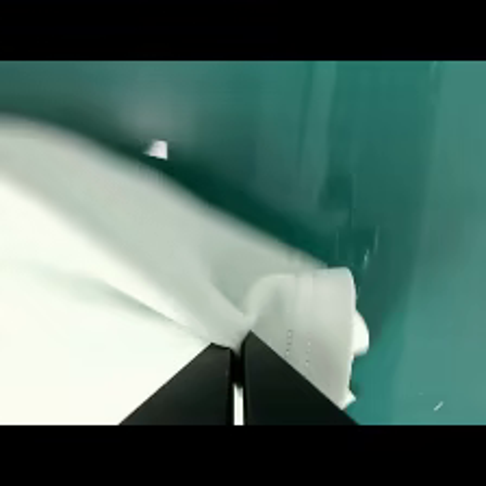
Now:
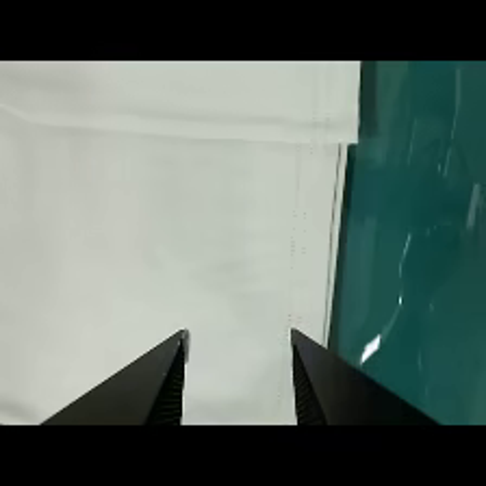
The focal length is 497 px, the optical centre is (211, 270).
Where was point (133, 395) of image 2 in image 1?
on the gripper
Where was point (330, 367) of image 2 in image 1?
on the gripper
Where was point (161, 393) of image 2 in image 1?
on the gripper
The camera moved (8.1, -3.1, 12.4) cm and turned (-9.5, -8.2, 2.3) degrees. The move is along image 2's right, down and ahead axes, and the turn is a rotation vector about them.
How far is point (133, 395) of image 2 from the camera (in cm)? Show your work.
In image 1: it moves with the camera, so can't triangulate
Depth ≈ 11.5 cm
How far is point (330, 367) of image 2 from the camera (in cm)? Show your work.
In image 1: it moves with the camera, so can't triangulate
Depth ≈ 13.6 cm
